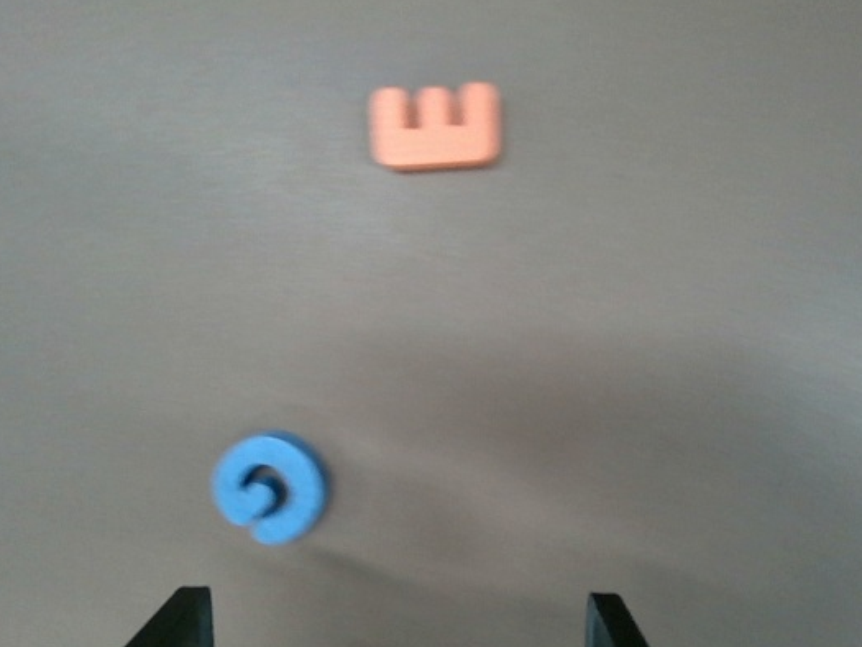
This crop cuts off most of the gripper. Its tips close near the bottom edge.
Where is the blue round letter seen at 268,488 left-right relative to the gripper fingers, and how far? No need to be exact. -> 4 centimeters left.
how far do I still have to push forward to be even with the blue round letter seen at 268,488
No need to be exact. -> 3 centimeters.
